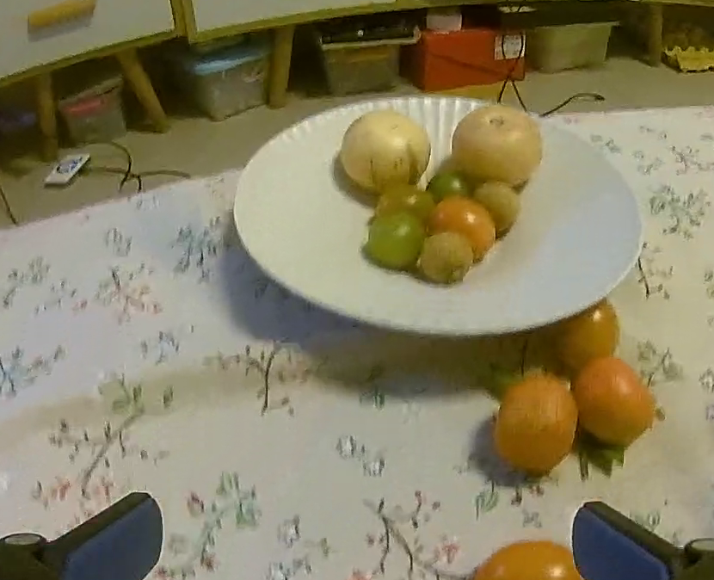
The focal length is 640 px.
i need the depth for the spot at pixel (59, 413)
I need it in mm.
I'd estimate 266 mm.

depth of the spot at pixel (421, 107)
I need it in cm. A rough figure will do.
It's about 40 cm away.

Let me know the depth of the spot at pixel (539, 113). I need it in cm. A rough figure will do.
Roughly 114 cm from the viewpoint.

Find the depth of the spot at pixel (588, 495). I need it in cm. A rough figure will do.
Maybe 24 cm.

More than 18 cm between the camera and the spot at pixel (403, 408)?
Yes.

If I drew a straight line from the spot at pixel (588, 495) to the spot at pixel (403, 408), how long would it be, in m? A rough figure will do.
It comes to 0.09 m.

